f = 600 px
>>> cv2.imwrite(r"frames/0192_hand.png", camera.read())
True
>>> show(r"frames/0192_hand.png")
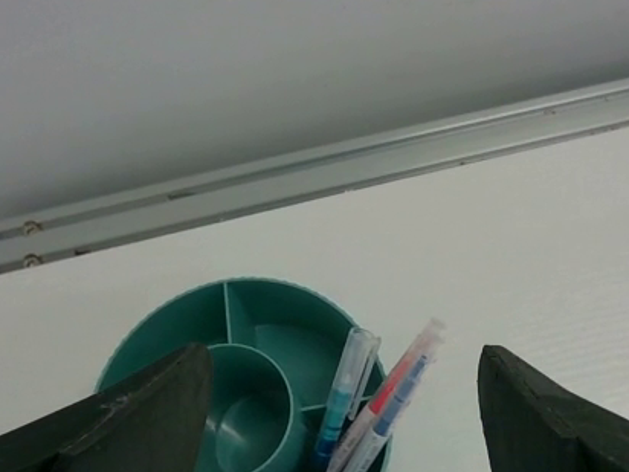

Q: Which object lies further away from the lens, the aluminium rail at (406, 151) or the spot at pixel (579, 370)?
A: the aluminium rail at (406, 151)
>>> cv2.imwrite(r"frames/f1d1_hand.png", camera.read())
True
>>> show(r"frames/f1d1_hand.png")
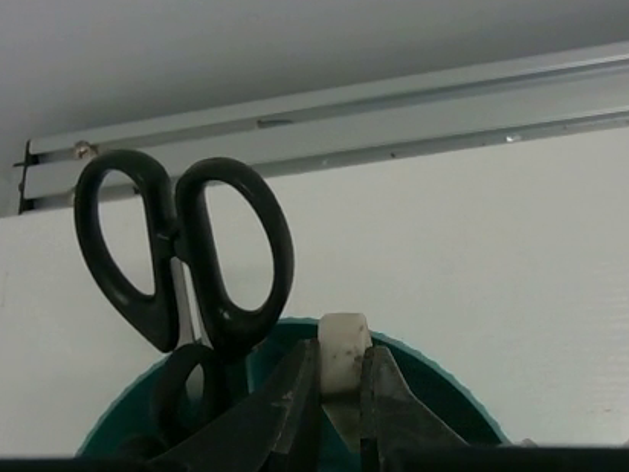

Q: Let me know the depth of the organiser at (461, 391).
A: about 6.2 in
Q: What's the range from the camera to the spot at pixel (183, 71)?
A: about 14.0 in
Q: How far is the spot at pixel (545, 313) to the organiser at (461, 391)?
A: about 4.3 in
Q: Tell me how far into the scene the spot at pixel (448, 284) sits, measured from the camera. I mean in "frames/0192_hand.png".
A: about 15.6 in
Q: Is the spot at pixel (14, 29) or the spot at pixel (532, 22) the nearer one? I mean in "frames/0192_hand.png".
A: the spot at pixel (14, 29)
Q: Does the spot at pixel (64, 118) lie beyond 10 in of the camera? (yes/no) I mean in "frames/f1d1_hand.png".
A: yes
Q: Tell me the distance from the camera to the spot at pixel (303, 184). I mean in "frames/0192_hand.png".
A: about 18.3 in
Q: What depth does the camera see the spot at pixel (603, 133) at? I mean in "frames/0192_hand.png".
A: about 17.1 in
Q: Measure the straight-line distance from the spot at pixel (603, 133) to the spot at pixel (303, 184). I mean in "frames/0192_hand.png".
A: about 9.0 in
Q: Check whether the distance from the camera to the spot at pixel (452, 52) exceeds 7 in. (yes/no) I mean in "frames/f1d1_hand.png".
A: yes
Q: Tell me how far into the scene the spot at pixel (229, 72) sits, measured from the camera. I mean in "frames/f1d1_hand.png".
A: about 14.0 in
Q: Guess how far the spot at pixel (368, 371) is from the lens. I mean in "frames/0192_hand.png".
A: about 10.3 in
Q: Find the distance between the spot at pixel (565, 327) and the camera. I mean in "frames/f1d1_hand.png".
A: about 9.6 in
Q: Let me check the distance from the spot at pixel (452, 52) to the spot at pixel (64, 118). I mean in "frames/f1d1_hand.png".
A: about 9.6 in
